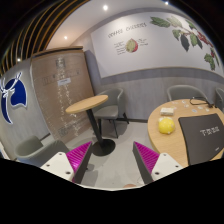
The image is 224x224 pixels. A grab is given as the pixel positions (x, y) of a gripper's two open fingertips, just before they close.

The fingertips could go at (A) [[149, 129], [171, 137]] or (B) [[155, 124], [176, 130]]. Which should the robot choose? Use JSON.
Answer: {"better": "B", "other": "slips"}

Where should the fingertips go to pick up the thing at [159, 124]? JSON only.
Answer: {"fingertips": [[155, 126], [177, 127]]}

